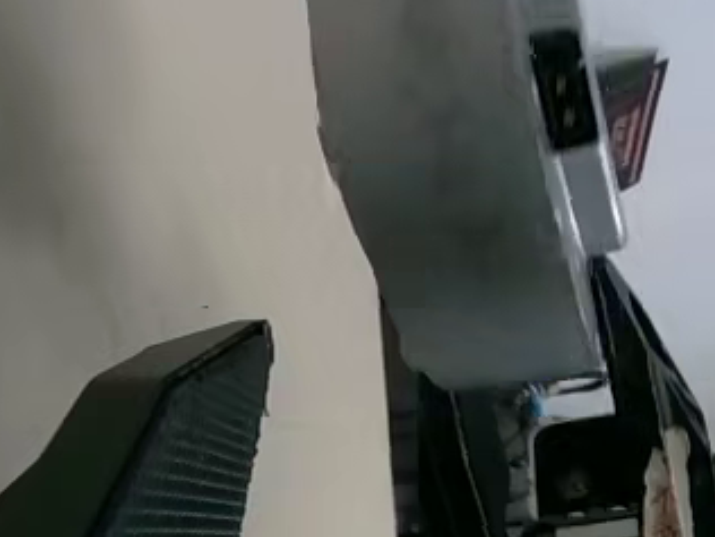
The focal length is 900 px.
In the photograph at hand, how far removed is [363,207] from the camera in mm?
100

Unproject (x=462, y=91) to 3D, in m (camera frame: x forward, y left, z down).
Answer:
(0.093, -0.011, -0.018)

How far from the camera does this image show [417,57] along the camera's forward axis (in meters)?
0.095

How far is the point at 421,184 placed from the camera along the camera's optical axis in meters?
0.097

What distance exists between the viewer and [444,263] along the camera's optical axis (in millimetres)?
101

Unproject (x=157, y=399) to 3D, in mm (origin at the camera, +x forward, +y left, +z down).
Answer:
(76, 16, 11)

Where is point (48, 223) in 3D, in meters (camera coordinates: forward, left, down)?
(0.216, 0.069, -0.010)

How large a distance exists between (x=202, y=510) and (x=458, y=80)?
0.161 feet

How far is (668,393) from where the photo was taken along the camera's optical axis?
163mm

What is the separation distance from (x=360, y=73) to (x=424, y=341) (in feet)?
0.109

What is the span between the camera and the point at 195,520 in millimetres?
82

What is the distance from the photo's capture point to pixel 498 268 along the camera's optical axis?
0.329 ft

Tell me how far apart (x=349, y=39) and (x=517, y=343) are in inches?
1.61

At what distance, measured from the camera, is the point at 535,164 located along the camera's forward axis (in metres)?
0.093

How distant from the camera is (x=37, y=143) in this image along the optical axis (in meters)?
0.216

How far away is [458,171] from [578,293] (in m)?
0.021

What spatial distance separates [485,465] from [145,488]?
0.125 metres
